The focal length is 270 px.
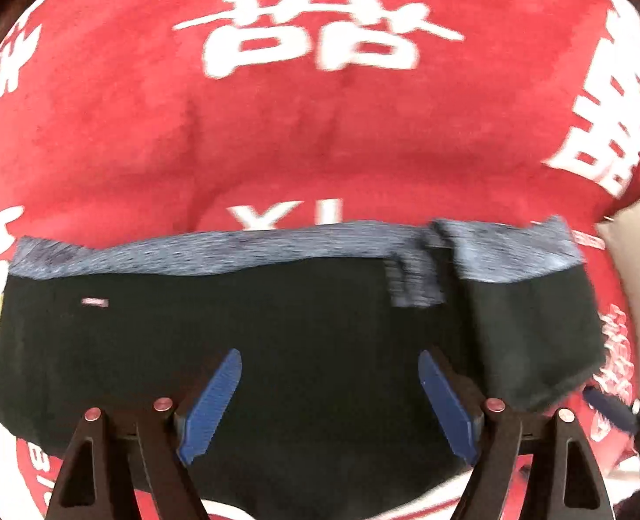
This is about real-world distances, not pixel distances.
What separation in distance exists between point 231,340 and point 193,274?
5.4cm

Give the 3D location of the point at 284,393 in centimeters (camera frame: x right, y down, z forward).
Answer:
(-2.1, 7.6, 13.9)

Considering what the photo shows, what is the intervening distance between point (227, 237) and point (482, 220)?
24.0cm

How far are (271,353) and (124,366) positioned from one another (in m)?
0.106

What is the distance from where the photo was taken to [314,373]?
143 mm

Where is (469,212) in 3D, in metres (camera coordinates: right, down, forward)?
(0.152, -0.050, 0.241)

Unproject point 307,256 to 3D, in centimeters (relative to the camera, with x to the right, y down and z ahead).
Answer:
(-0.8, -0.2, 17.2)

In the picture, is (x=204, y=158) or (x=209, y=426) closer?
(x=209, y=426)

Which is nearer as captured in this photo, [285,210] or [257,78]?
[257,78]

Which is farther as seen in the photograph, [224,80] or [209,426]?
[224,80]

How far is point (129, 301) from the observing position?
15.4 cm

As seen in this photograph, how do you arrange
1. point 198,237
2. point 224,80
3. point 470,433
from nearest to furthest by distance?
point 470,433 < point 224,80 < point 198,237

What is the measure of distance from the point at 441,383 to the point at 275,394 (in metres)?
0.095

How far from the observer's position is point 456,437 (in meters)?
0.064

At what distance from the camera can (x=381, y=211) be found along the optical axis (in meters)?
0.231

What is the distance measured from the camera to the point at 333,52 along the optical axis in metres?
0.127

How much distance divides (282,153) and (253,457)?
0.210m

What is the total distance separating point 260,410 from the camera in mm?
135

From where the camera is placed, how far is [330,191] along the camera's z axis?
23.2 centimetres

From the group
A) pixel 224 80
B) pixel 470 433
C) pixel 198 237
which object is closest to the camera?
pixel 470 433

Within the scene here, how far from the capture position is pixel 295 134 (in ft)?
0.595

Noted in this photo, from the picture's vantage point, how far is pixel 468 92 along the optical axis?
0.149 meters

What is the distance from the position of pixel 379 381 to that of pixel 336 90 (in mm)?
183
